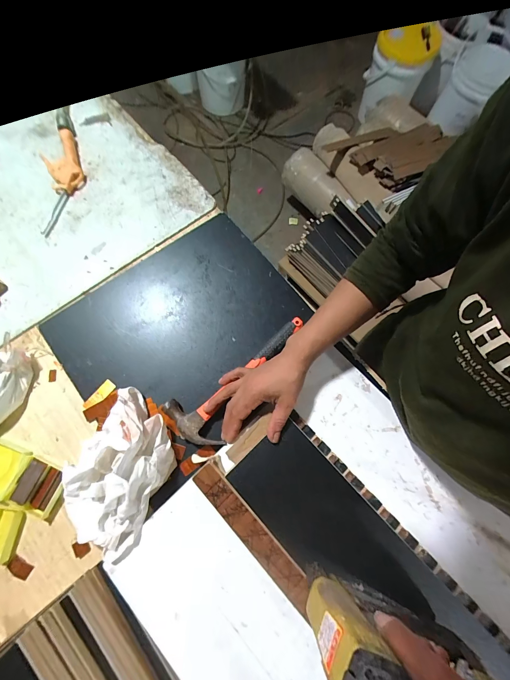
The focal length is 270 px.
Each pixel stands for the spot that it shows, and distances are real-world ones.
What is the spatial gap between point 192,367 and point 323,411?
216mm

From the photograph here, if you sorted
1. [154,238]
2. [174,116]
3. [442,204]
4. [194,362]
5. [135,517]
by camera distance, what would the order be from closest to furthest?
[442,204] < [135,517] < [194,362] < [154,238] < [174,116]

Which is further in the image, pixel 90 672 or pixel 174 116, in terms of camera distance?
pixel 174 116

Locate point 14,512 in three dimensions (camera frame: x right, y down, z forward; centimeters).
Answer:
(-32.9, 23.6, 37.5)

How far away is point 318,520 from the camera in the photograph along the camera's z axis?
361 millimetres

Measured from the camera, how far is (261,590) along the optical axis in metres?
0.335

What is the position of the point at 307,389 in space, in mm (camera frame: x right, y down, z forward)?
(82, 77, 427)

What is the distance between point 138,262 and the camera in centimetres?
48.0

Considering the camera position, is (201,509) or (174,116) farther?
(174,116)

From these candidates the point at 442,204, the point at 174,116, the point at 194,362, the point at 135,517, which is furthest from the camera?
the point at 174,116

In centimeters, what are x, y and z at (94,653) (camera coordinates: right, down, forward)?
(-16.6, 32.5, 28.4)

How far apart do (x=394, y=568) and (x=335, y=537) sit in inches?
2.89

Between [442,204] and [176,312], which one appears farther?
[176,312]

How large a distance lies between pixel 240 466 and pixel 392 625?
0.201m

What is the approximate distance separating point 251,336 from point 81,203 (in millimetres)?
395

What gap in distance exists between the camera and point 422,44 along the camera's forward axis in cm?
135.8

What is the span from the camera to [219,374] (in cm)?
43.7

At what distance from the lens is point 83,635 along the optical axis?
0.287m

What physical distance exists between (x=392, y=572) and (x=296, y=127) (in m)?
2.257

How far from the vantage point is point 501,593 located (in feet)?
1.174

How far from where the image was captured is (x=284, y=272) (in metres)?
1.292

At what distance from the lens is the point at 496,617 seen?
0.351 meters

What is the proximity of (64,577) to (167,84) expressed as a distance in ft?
6.289
